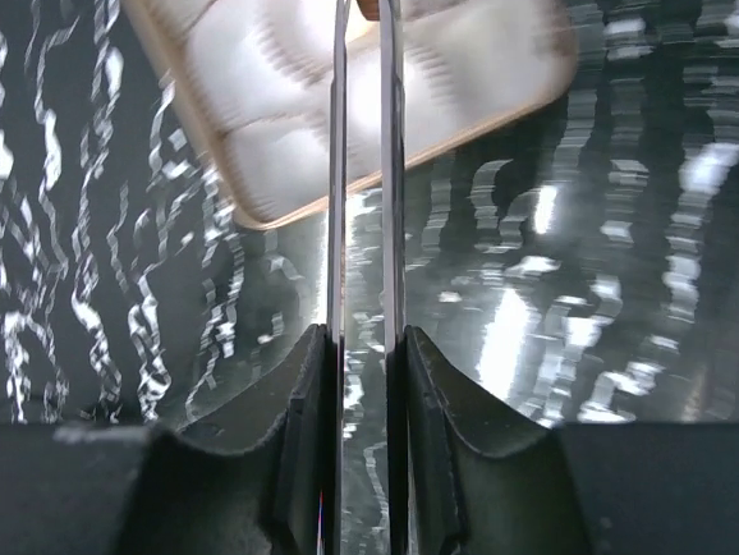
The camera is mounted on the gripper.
Q1. depth check: the spot at (717,8) vs the spot at (423,515), which is farther
A1. spot at (717,8)

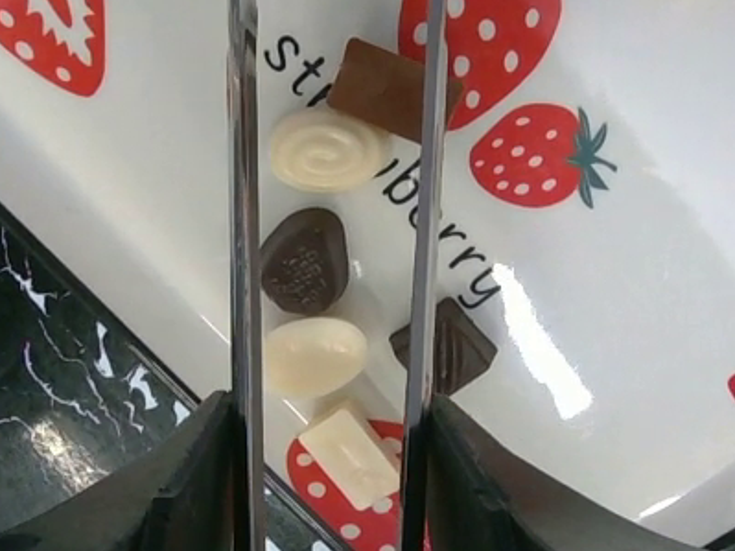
Q2. depth check: the spot at (660,546) vs the spot at (680,478), which is farther
A2. spot at (680,478)

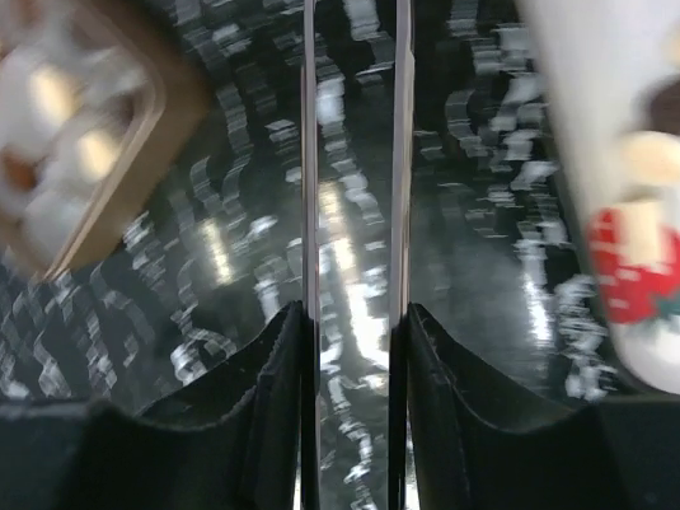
Q3. depth check: the spot at (492,157) vs the spot at (254,214), which is farther
A3. spot at (254,214)

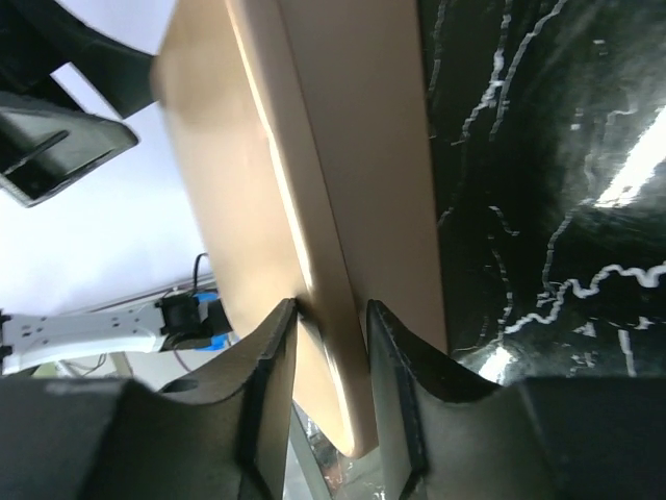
Q4. depth check: the spot at (451,309) vs the spot at (256,66), which is farther
A4. spot at (451,309)

